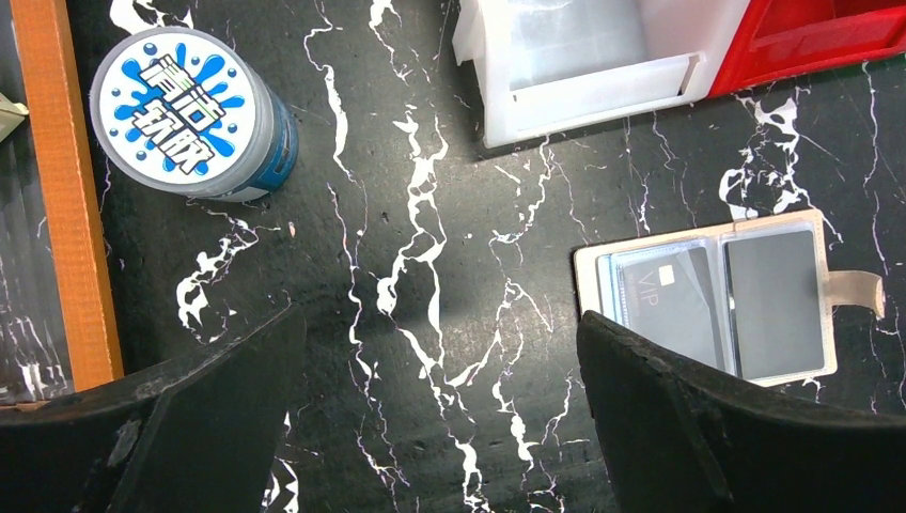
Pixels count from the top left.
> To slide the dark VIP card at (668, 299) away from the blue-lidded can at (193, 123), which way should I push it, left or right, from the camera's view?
Right
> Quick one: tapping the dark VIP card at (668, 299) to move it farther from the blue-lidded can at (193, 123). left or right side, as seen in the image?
Left
